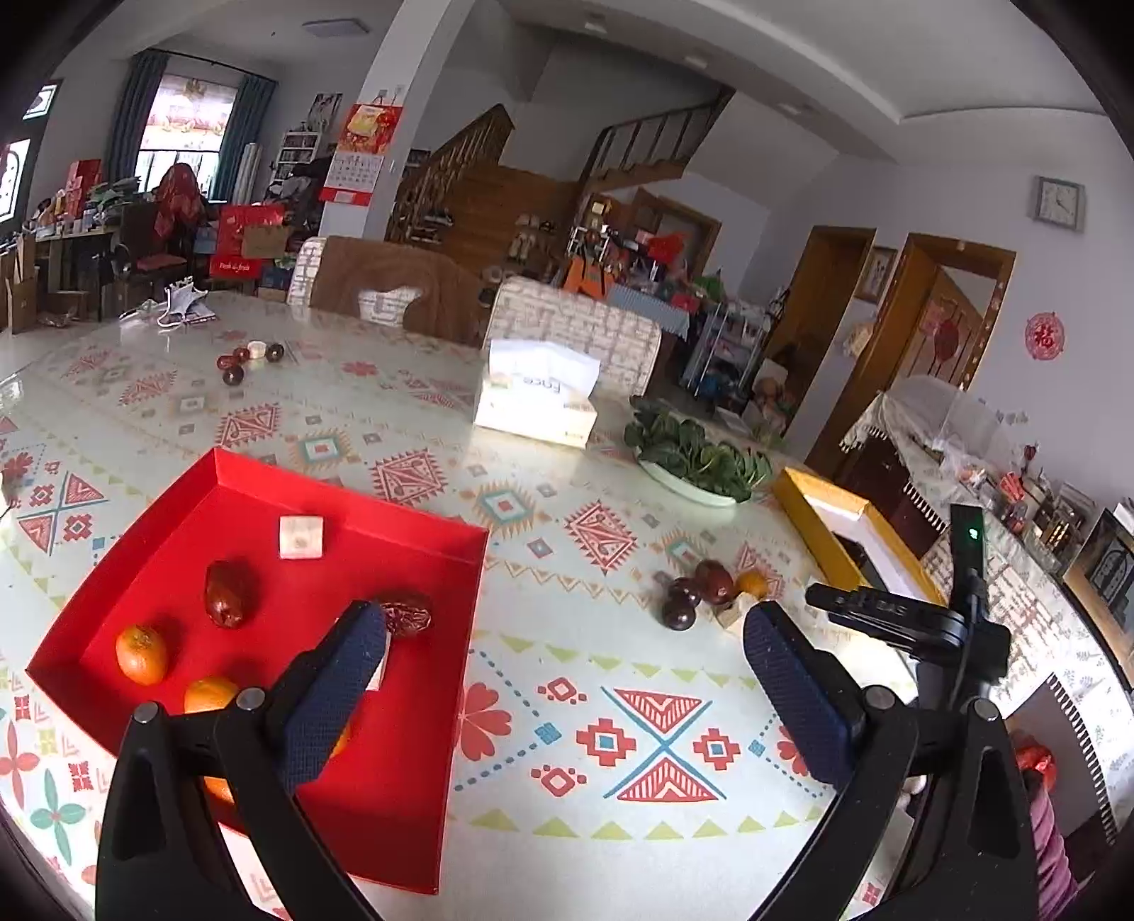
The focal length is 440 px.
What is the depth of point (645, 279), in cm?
288.2
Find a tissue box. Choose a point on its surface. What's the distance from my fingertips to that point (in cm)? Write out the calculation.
Where the fingertips would meet: at (565, 591), depth ≈ 13.1 cm
Tissue box: at (565, 417), depth ≈ 50.2 cm
Ahead = object depth − fingertip depth = 50.2 − 13.1 = 37.1 cm
Right of the fingertips ≈ -0.1 cm
Down from the fingertips ≈ -10.4 cm
Straight-line distance = √(ahead² + right² + down²) = √(37.1² + (-0.1)² + (-10.4)²) = 38.5 cm
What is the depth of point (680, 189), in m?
3.932
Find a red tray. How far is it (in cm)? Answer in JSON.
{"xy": [375, 804], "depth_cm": 14.6}
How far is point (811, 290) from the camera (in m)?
3.230
